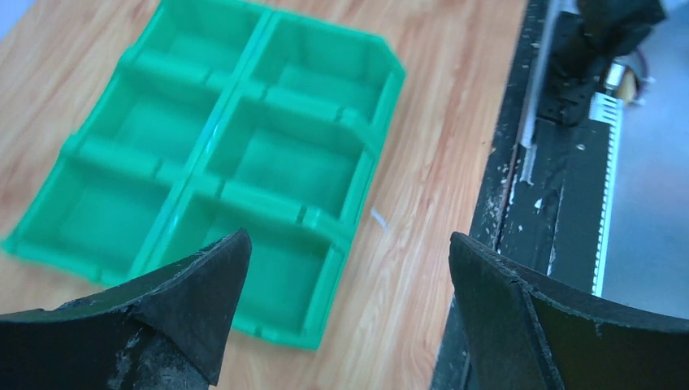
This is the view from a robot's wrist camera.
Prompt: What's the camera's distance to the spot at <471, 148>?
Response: 47 centimetres

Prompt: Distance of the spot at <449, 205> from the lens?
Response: 45 centimetres

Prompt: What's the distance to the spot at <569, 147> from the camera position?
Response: 47 centimetres

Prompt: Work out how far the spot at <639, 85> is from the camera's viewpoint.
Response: 51 centimetres

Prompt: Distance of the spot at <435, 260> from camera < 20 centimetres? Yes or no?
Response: no

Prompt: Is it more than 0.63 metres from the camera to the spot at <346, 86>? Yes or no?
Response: no

